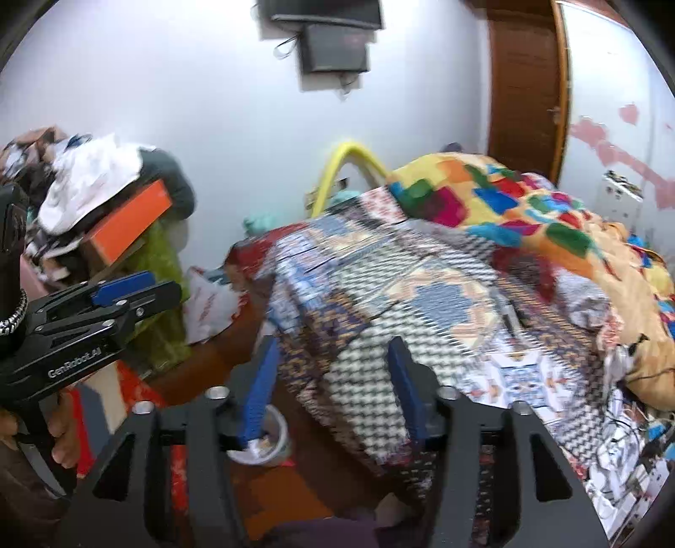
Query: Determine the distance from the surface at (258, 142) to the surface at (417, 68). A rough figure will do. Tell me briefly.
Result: Roughly 1297 mm in a straight line.
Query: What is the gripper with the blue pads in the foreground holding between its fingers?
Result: Nothing; it is empty.
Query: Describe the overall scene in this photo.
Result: This is a cluttered bedroom with a bed covered in a patchwork-patterned spread and a heap of colorful bedding. Clothes and other items are piled on the left, a white bucket sits on the reddish-brown floor, and dark equipment is mounted on the pale wall. Black gripper parts with blue pads are visible in the foreground.
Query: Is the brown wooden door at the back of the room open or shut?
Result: The brown door appears to be shut.
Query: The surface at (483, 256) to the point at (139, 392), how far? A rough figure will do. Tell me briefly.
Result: Around 1113 mm, point to point.
